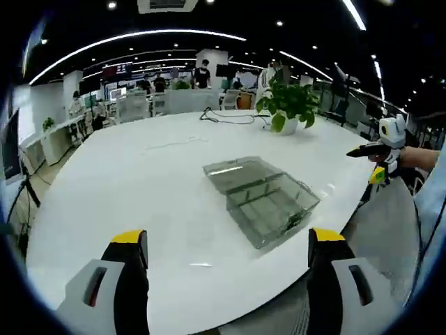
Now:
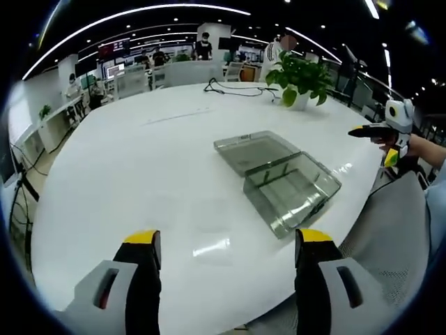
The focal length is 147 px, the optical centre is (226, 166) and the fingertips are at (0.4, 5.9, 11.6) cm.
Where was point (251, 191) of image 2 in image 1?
[233, 209]
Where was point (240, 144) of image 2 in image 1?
[228, 168]
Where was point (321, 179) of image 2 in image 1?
[301, 196]
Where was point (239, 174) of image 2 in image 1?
[223, 194]
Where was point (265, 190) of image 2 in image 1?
[246, 208]
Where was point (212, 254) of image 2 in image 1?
[197, 264]
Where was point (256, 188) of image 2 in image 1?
[237, 206]
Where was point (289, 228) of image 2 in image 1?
[268, 239]
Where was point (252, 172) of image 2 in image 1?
[233, 191]
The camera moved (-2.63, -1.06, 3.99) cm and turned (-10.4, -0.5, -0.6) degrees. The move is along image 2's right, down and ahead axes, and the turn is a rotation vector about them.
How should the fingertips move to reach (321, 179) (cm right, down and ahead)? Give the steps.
Match in image 1: (301, 196)
Lens distortion: too large to triangulate
Depth by eye ≈ 25.4 cm
Right of the camera ≈ 19.3 cm
Down from the camera ≈ 2.7 cm
From the fingertips = (right, down, depth) - fingertips = (19.3, 2.7, 25.4) - (0.4, 5.9, 11.6) = (18.9, -3.2, 13.8) cm
Between the fingers? no
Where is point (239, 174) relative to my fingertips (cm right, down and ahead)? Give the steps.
Match in image 1: (223, 194)
Lens distortion: small
Without the rotation = (223, 194) rotated by (10.4, 0.5, 0.6) degrees = (224, 167)
Disparity in x = 224 - 239 = -15 px
Pixels from centre = 224 - 226 = -2 px
Depth = (focal length · move right - pixels from centre · move ahead) / disparity = (147 · (-2.63) - (-2) · 3.99) / (-15) = (-386.61 - (-7.98)) / (-15) = -378.63 / (-15) = 25.2 cm
Right of the camera = (x - centre x) · depth / focal length = (239 - 226) · 25.2 / 147 = 2.2 cm
Down from the camera = (y - centre y) · depth / focal length = (174 - 166) · 25.2 / 147 = 1.4 cm
From the fingertips = (right, down, depth) - fingertips = (2.2, 1.4, 25.2) - (0.4, 5.9, 11.6) = (1.8, -4.5, 13.6) cm
Between the fingers? no
